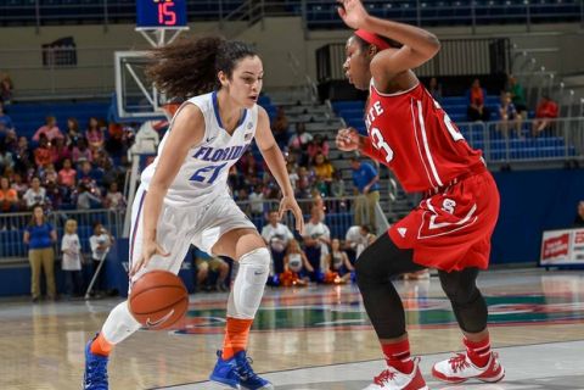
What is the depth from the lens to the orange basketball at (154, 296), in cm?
577.7
